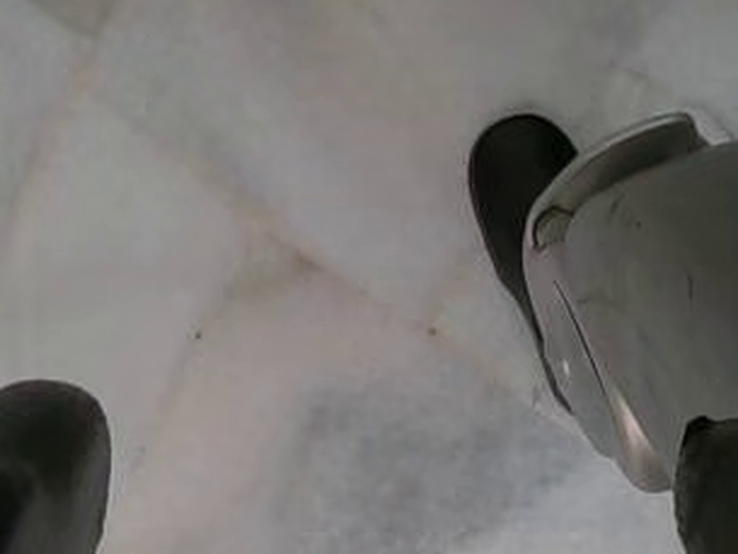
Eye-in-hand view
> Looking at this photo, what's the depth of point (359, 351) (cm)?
63.7 centimetres
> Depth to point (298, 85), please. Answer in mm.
621 millimetres
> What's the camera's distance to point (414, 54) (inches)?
24.2 inches
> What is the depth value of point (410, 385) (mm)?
637 millimetres
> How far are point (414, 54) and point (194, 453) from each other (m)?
0.294 metres
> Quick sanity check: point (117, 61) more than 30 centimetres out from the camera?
yep
